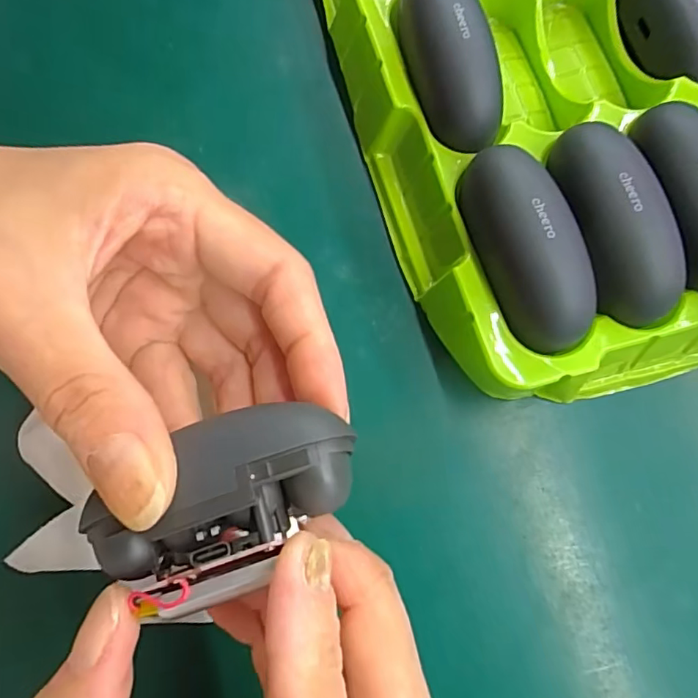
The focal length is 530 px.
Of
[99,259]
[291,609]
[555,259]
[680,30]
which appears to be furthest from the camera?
[680,30]

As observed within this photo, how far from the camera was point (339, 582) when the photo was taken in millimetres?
115

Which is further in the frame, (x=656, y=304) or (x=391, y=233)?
(x=391, y=233)

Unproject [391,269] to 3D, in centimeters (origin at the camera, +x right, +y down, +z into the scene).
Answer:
(1.6, -3.0, 19.9)

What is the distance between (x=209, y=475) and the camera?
0.113 meters

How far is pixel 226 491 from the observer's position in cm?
11.1

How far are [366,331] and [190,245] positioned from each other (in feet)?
0.257

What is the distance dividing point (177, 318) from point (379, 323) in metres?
0.073

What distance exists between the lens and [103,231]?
12.9 cm

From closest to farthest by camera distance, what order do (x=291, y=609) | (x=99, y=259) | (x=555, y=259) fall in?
(x=291, y=609), (x=99, y=259), (x=555, y=259)

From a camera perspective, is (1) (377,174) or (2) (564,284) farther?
(1) (377,174)

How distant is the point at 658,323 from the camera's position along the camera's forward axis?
0.167 metres

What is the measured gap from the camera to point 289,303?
13.6 cm

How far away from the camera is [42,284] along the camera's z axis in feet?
0.380

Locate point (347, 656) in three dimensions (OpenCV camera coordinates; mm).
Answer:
(0, 64, 110)

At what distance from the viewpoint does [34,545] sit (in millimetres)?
167

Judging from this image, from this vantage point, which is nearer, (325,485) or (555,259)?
(325,485)

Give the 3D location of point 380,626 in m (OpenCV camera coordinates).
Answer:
(0.007, 0.058, 0.111)

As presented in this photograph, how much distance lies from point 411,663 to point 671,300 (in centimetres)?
12.7

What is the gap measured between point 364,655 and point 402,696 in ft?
0.034

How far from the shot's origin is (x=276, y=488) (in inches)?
4.62

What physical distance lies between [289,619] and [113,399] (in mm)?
57

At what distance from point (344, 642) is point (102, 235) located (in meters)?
0.109
